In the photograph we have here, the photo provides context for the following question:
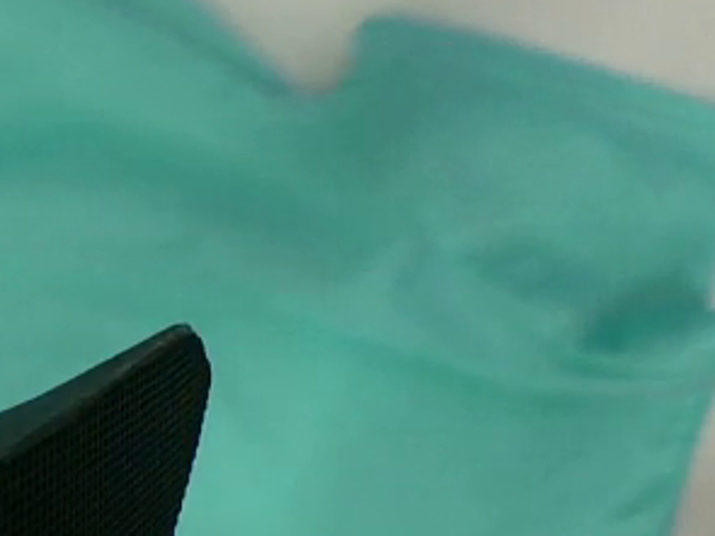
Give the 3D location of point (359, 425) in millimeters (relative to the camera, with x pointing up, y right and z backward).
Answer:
(-57, 2, -348)

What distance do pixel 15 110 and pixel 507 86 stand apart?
0.560 ft

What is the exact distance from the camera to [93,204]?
336mm

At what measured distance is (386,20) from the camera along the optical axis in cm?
34.7

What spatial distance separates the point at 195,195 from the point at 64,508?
9.39 inches

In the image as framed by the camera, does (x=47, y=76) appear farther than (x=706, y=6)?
No

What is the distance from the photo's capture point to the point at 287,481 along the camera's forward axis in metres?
0.346

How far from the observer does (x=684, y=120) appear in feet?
1.188

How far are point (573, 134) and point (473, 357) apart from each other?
0.305 feet

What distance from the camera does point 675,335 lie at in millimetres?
362

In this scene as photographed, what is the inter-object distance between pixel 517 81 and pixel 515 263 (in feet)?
0.225

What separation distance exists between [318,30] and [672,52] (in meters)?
0.139

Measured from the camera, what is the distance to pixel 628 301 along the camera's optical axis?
36.0 cm

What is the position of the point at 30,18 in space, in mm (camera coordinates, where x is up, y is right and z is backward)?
(84, -108, -331)

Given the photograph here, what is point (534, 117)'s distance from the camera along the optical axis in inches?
13.92

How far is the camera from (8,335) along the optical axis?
334 millimetres

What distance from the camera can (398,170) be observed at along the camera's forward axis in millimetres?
347

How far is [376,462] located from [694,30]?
20.9 cm

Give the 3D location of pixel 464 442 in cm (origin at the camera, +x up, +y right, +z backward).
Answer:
(-6.4, 4.0, -35.2)
